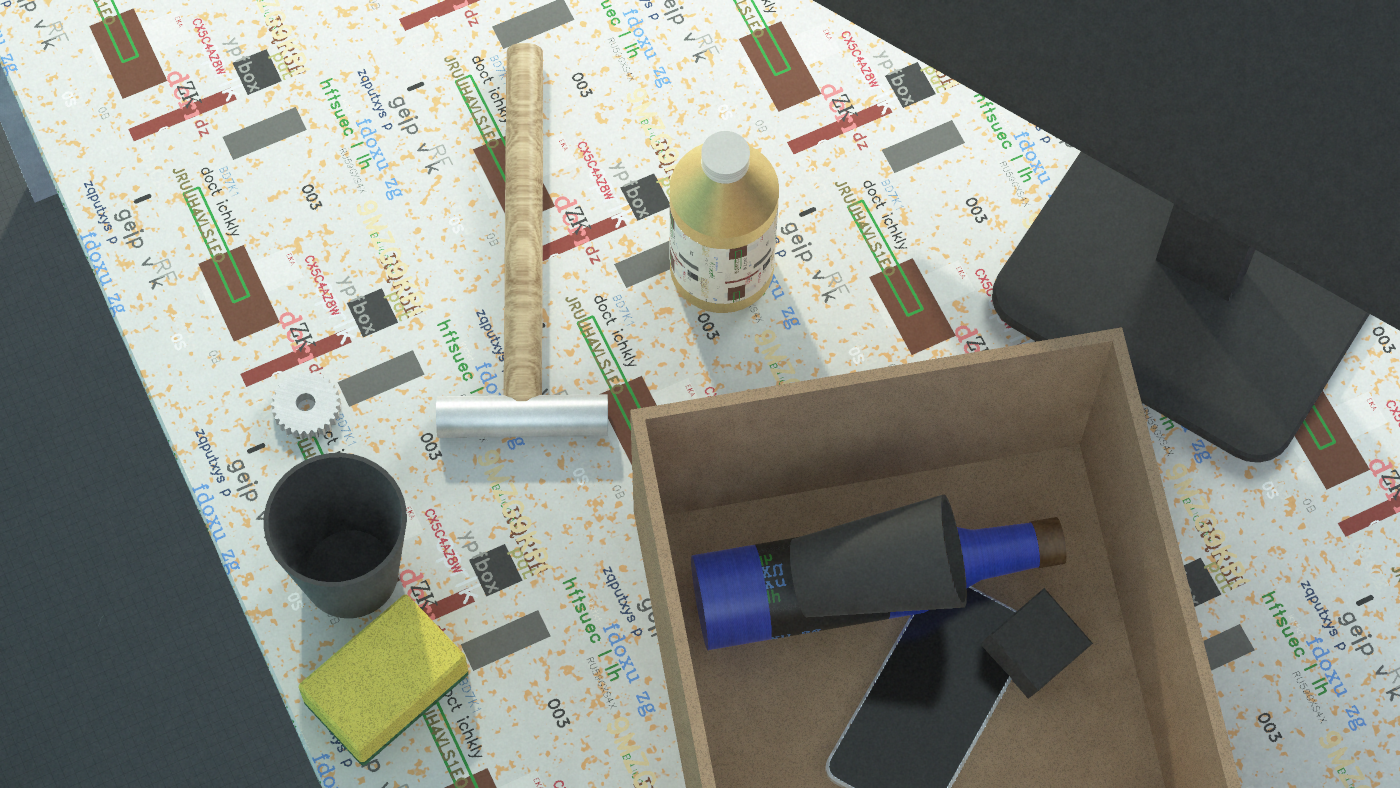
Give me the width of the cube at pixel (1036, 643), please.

0.05 metres

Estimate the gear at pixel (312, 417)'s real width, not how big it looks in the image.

0.04 metres

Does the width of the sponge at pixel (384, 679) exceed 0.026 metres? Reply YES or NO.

YES

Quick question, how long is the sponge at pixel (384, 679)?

0.09 metres

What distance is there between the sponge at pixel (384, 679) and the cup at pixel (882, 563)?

0.32 metres

